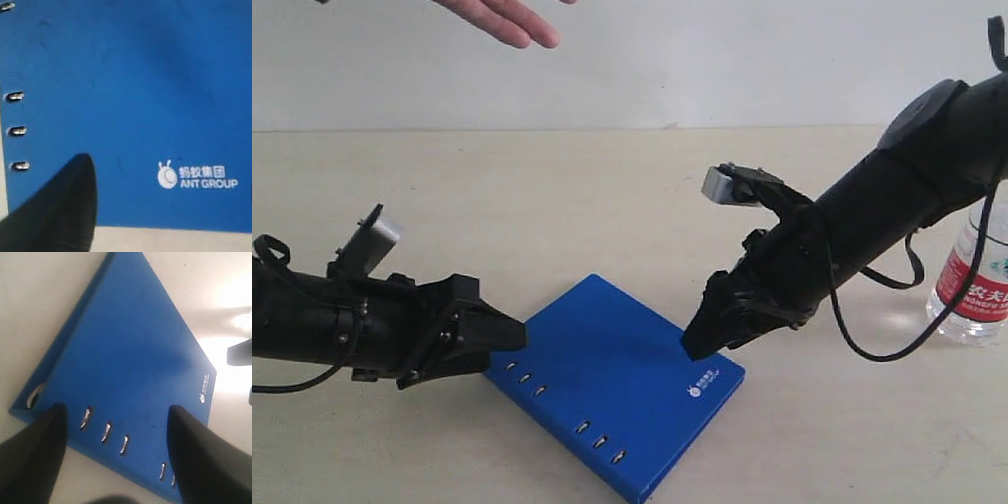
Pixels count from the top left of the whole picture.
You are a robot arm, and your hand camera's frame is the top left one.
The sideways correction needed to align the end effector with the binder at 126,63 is 1.9 centimeters to the left.
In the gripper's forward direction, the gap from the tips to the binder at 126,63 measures 6.3 centimeters.
